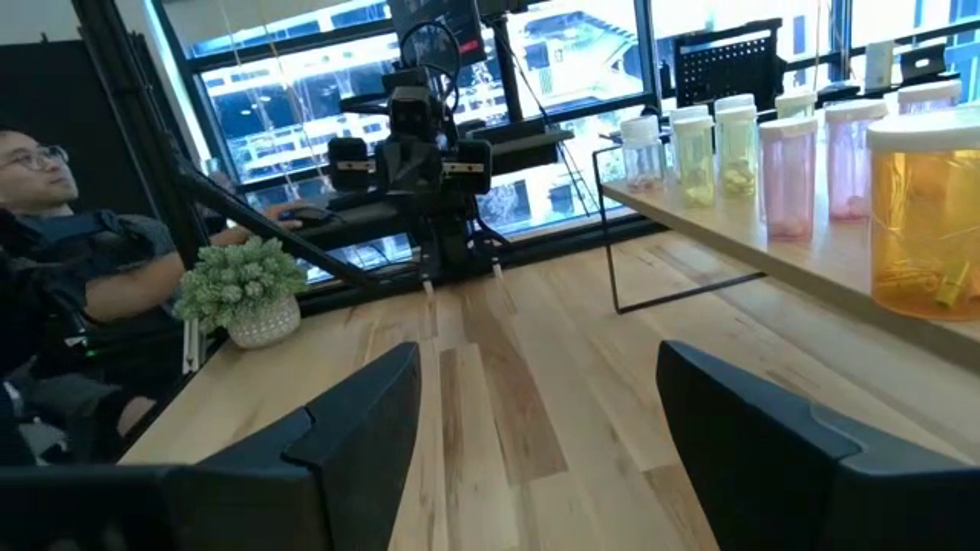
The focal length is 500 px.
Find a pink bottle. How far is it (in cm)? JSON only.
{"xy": [787, 135], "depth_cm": 24.9}
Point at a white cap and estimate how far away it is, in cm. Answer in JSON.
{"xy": [859, 109], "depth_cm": 25.2}
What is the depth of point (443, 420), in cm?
42.9
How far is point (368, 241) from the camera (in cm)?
109.0
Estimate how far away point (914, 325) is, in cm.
17.8
